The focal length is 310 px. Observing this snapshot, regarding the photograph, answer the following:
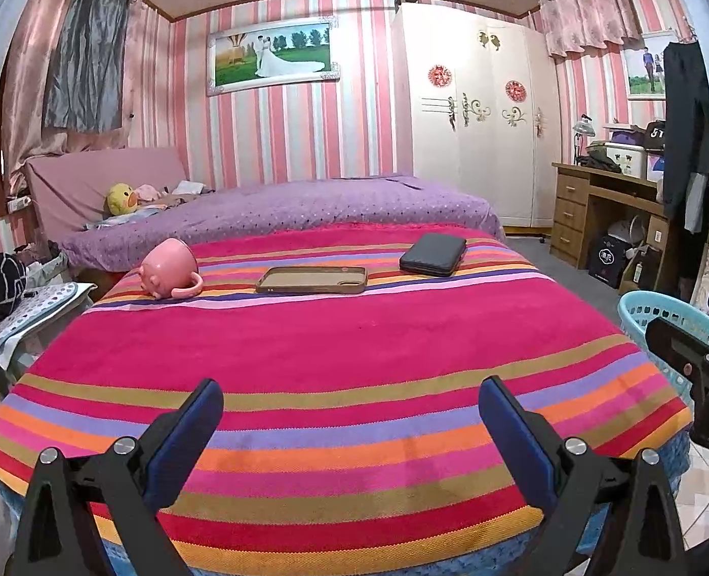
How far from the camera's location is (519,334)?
28.2 cm

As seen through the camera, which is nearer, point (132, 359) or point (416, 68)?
point (132, 359)

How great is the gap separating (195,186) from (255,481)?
121.21 inches

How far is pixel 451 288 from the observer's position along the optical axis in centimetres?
39.1

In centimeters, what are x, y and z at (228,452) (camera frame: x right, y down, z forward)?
(-8.3, 10.8, 17.3)

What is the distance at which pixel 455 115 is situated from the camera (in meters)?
2.241

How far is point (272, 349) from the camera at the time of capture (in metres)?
0.280

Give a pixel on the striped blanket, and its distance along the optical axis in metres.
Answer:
(328, 336), 0.299 metres

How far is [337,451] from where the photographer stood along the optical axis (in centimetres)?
17.8

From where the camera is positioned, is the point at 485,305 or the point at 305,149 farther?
the point at 305,149

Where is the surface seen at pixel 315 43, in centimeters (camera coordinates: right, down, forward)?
(-36.8, -241.7, 237.8)

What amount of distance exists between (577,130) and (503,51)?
1.032m

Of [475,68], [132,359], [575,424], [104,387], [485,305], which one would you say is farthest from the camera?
[475,68]

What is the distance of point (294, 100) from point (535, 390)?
316.8 centimetres

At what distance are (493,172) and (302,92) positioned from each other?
195.2cm

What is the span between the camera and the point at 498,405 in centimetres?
9.2

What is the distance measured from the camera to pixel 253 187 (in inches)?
100.46

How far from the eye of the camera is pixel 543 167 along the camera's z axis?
2428 millimetres
